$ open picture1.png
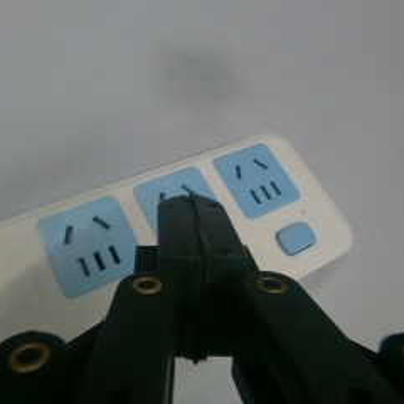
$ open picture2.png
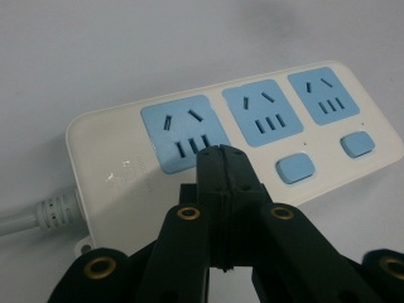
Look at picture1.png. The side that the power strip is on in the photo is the left.
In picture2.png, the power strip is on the right.
